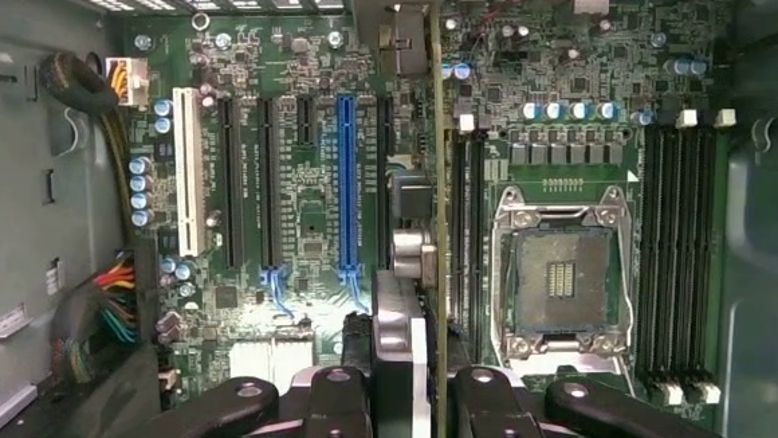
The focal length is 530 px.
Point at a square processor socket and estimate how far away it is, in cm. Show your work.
Pixel: (562, 269)
Edge pixels: (562, 229), (562, 332)
Size in pixels = 332 - 229 = 103 px
True size ~ 5.7 cm
Distance = focal length * true size / size in pixels = 530 * 5.7 / 103 = 29.3 cm
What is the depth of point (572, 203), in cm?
28.3
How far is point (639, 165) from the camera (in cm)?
28.2
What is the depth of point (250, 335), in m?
0.287
